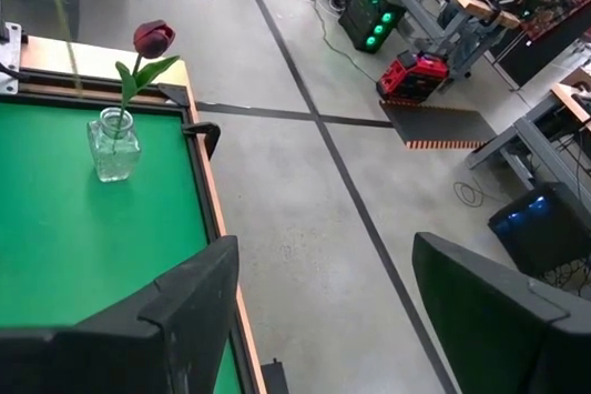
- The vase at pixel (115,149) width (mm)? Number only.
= 66
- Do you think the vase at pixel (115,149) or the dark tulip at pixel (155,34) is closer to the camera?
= dark tulip
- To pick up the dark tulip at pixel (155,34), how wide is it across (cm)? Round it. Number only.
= 4
